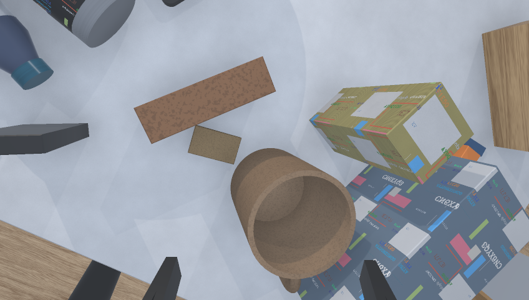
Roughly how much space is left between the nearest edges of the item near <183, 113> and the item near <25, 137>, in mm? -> 61
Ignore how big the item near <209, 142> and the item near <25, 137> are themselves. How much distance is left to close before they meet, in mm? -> 101
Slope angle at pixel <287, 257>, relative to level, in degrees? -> 90
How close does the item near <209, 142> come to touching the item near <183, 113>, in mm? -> 5
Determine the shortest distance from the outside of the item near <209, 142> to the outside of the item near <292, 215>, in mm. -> 6
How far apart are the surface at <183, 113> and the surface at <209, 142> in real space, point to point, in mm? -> 84
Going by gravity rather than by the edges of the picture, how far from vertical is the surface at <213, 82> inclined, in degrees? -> 90
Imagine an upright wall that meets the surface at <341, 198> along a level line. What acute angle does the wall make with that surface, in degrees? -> 0
